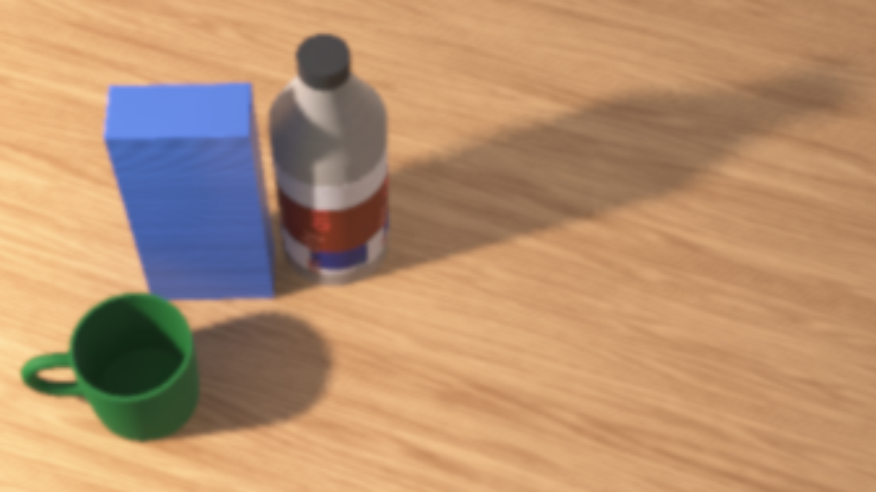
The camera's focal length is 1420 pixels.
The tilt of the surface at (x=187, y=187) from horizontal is 90 degrees.
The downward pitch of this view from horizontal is 57 degrees.
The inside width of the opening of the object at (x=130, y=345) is 6.8 cm.
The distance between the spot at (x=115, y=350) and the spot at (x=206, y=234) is 10.0 cm.
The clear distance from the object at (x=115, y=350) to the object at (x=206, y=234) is 3.1 cm.
